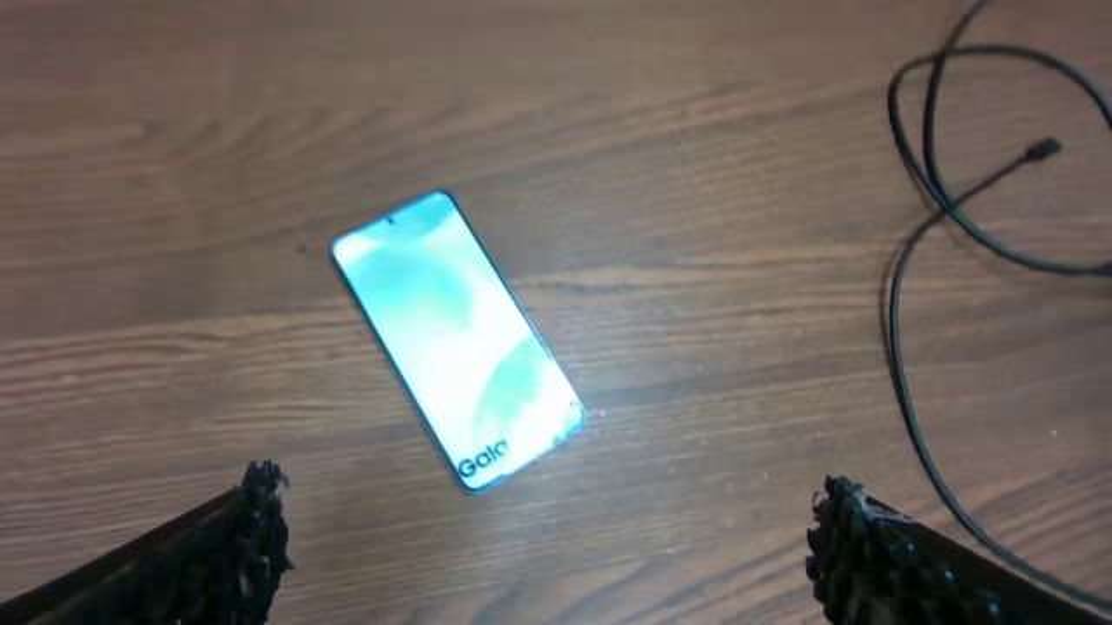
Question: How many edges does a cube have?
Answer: Twelve edges

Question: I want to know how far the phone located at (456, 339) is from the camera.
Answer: 30.5cm

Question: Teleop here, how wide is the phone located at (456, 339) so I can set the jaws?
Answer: 7.5cm

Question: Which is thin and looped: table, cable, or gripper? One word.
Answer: Cable

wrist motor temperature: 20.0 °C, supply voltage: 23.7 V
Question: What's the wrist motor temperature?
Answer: The wrist motor temperature is 20.0 °C.

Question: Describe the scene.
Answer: A phone with a bright, pale blue-green screen lies on a brown wood-grain surface. A dark cable loops along the right side, and two dark, rough-textured gripper fingers reach in from the bottom corners.

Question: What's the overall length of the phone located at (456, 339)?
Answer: 15.9cm

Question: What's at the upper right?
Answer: A looped dark cable

